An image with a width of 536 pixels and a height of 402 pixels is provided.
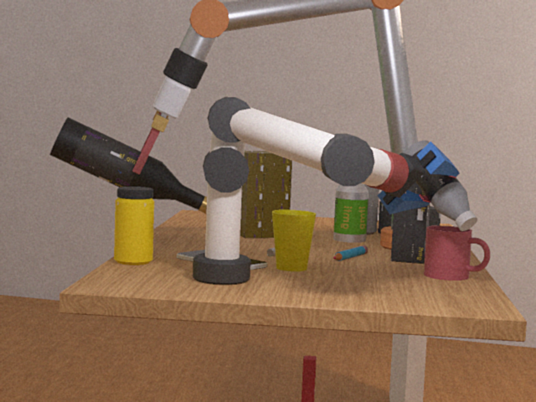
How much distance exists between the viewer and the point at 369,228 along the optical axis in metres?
1.950

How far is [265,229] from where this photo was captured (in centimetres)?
185.4

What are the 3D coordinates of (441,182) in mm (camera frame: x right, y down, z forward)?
(258, -27, 1417)

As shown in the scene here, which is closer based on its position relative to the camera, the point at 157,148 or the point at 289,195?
the point at 289,195

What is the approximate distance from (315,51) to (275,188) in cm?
310.2

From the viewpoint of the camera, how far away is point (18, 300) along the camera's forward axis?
17.397ft

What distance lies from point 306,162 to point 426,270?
353mm

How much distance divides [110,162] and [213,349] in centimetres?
287.3

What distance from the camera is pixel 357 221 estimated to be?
1844 millimetres

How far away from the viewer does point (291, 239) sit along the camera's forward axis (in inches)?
59.41

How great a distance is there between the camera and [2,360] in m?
4.148

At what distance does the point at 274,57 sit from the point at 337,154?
374.6 cm

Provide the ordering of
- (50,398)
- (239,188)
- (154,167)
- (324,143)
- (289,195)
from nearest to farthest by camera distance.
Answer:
(324,143) < (239,188) < (154,167) < (289,195) < (50,398)

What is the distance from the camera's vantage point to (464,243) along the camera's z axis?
1501 millimetres

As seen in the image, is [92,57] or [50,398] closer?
[50,398]

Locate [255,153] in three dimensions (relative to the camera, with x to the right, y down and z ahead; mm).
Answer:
(-23, -90, 1827)

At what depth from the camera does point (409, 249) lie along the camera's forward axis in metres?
1.642

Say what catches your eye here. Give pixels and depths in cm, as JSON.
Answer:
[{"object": "box", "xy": [264, 193], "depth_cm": 184.4}, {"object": "marker", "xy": [351, 253], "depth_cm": 165.6}]
